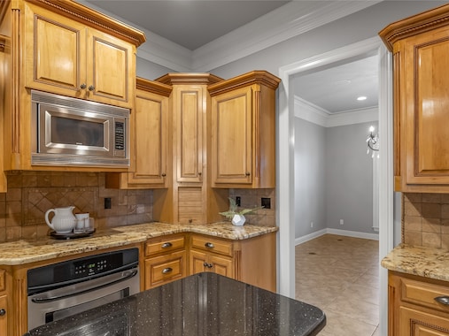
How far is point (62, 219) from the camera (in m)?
2.32
